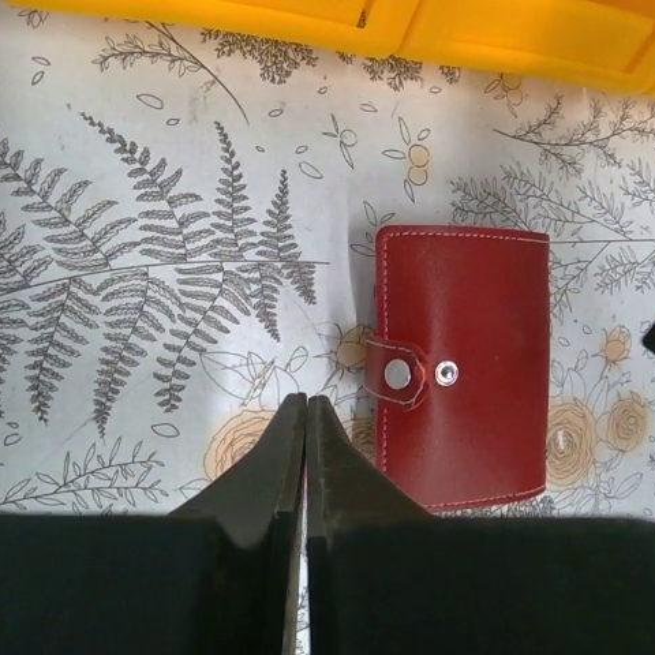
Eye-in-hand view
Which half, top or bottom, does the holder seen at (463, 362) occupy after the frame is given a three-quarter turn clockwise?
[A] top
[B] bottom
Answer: A
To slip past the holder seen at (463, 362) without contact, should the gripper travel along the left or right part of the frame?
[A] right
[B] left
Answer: B
